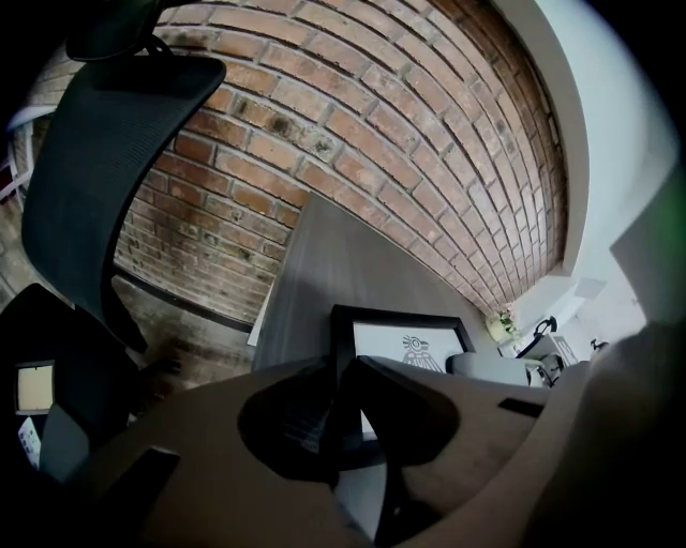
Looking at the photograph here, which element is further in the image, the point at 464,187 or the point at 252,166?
the point at 464,187

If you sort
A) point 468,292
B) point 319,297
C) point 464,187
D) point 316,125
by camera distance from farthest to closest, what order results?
point 468,292 → point 464,187 → point 316,125 → point 319,297

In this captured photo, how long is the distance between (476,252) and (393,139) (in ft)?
1.605

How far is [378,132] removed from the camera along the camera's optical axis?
0.261 metres

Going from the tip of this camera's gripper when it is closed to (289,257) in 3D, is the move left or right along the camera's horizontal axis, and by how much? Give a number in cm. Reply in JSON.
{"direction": "left", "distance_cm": 6.2}

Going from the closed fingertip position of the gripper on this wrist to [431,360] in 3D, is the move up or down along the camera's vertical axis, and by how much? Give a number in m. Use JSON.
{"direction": "down", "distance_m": 0.023}

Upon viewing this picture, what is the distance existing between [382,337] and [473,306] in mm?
881

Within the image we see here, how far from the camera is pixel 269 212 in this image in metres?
0.359

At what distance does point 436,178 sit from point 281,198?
1.236 ft

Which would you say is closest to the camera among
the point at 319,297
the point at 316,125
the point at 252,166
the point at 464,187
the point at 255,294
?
the point at 319,297

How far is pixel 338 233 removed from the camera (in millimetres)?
260

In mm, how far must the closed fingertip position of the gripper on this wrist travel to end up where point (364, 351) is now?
13

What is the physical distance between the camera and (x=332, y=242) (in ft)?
0.751

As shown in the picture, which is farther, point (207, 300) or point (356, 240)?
point (207, 300)

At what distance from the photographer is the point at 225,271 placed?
46.8cm

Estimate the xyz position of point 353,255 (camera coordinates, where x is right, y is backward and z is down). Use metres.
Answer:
(0.014, -0.241, -0.029)

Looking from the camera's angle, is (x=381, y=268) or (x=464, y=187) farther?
(x=464, y=187)

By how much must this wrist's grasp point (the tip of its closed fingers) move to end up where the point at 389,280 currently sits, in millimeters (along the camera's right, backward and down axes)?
(67, -149, -43)

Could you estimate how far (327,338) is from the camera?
12.3 cm

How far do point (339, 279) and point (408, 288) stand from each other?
17.2cm

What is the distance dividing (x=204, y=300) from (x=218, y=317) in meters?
0.127

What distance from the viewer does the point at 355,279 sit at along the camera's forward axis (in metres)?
0.200

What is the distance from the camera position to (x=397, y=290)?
0.833 feet

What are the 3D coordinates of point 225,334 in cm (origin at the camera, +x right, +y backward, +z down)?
(-62.7, -71.4, 31.7)

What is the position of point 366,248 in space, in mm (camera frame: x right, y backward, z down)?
(40, -291, -47)

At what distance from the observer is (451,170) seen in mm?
314

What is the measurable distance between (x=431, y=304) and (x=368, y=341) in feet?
0.829
